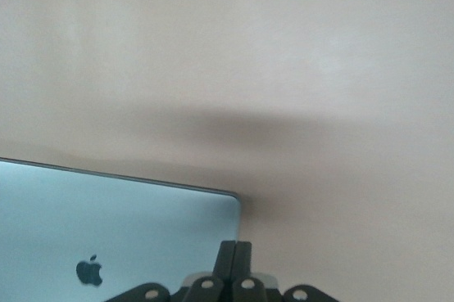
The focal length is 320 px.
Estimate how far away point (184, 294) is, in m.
0.12
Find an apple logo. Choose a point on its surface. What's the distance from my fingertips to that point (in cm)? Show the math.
Where the fingertips would meet: at (237, 261), depth ~ 16.4 cm
Apple logo: at (88, 271), depth ~ 33.4 cm
Forward = object depth - fingertip depth = 33.4 - 16.4 = 17.0 cm
Right of the fingertips ~ -17.1 cm
Down from the fingertips ~ 7.4 cm
Straight-line distance = sqrt(forward**2 + right**2 + down**2) = sqrt(17.0**2 + (-17.1)**2 + 7.4**2) = 25.2 cm
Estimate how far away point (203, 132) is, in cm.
30.9
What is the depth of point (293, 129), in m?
0.30
